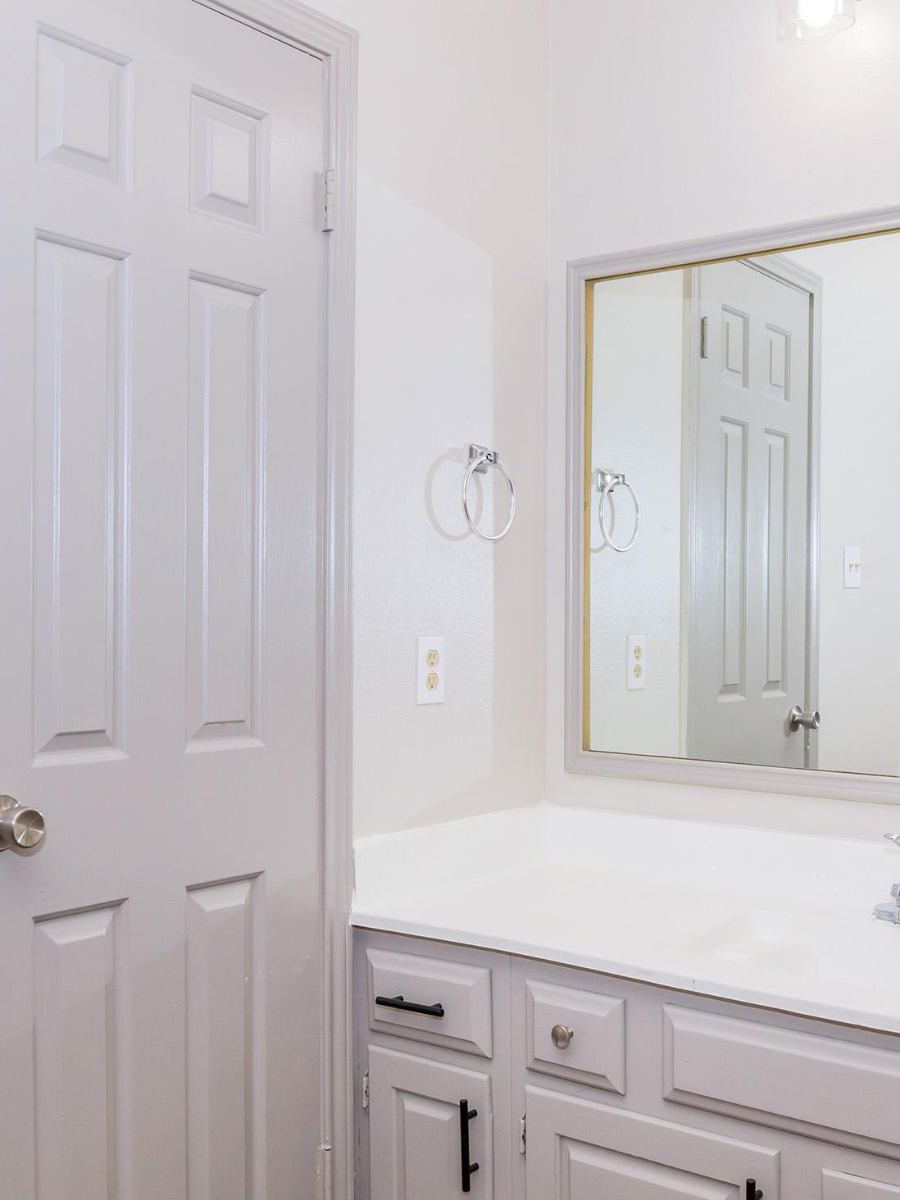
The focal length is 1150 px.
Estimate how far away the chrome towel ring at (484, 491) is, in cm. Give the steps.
Opposite edges: (488, 447), (488, 541)
Physical size ~ 17.5 cm
Size in pixels = 541 - 447 = 94 px
Distance = focal length * physical size / size in pixels = 1150 * 17.5 / 94 = 214.1 cm
